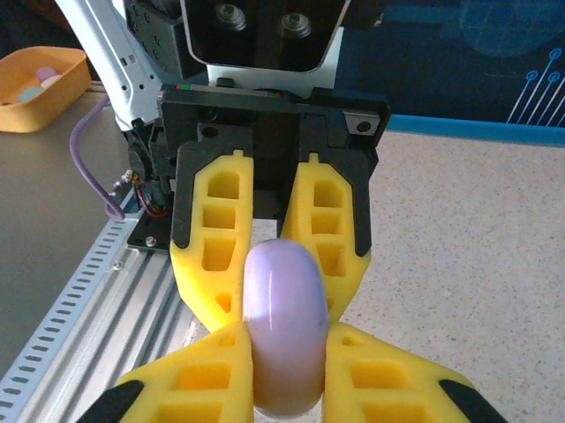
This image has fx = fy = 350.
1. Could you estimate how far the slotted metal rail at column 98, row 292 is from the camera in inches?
It's roughly 16.7 inches from the lens.
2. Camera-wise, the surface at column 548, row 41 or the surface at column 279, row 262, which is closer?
The surface at column 279, row 262 is in front.
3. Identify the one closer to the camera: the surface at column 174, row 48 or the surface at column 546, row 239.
Should be the surface at column 174, row 48.
